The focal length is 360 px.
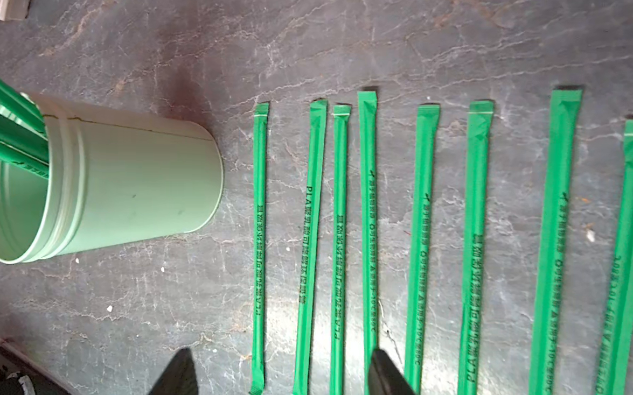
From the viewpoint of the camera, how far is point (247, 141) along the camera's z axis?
0.328 m

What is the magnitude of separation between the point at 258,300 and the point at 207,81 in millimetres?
200

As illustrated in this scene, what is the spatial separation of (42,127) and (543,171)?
1.013 ft

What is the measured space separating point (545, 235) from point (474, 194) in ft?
0.147

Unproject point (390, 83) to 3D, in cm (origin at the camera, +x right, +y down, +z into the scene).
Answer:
(5.5, -8.0, 27.3)

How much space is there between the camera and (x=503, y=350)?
0.831ft

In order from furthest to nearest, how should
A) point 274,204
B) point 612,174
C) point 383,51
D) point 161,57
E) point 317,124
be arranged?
point 161,57 → point 274,204 → point 317,124 → point 383,51 → point 612,174

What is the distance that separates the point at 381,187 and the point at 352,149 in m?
0.035

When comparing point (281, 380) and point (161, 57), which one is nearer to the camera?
point (281, 380)

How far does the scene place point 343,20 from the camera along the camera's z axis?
285 mm

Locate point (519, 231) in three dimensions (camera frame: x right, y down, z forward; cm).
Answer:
(12.7, 1.9, 24.5)

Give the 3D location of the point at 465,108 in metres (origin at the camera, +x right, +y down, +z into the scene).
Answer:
(0.100, -0.057, 0.253)

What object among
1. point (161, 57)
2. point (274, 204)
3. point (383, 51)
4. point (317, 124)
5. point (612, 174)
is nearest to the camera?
point (612, 174)

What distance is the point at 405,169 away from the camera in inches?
10.70

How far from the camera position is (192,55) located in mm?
351

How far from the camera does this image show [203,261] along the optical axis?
35.5cm

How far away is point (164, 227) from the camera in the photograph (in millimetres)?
302

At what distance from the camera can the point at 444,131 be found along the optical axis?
25.9cm

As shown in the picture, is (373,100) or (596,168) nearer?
(596,168)

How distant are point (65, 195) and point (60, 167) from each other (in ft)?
0.053

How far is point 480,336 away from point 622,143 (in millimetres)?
136

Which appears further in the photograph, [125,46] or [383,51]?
[125,46]

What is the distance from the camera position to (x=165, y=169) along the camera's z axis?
0.278 m
